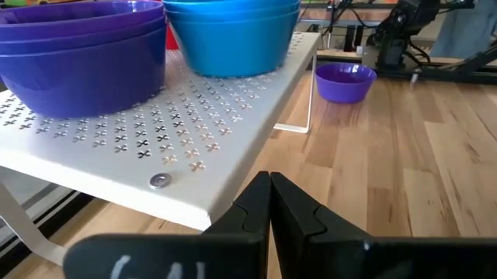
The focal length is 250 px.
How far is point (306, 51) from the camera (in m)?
0.278
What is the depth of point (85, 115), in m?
0.171
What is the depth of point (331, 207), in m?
0.294
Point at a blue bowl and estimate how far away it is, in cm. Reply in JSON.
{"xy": [234, 49], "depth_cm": 20.1}
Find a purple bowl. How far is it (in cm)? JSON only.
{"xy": [342, 91], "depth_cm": 48.2}
